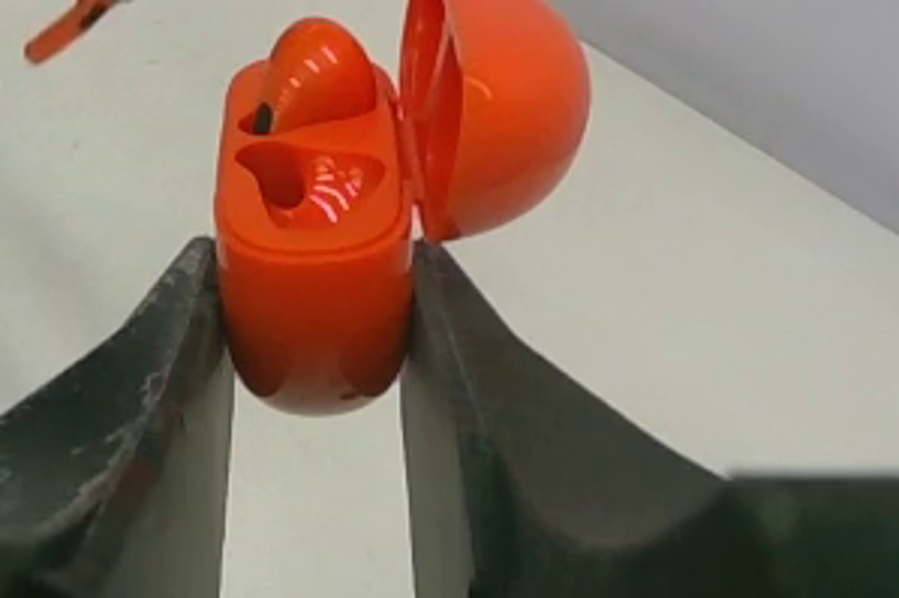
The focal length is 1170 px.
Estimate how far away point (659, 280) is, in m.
0.56
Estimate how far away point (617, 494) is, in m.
0.07
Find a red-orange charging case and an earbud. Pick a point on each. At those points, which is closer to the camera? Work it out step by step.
Red-orange charging case: at (479, 136), depth ≈ 11.1 cm
Earbud: at (317, 82), depth ≈ 13.4 cm
Depths: 11.1 < 13.4
Answer: red-orange charging case
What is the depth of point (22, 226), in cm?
51.8
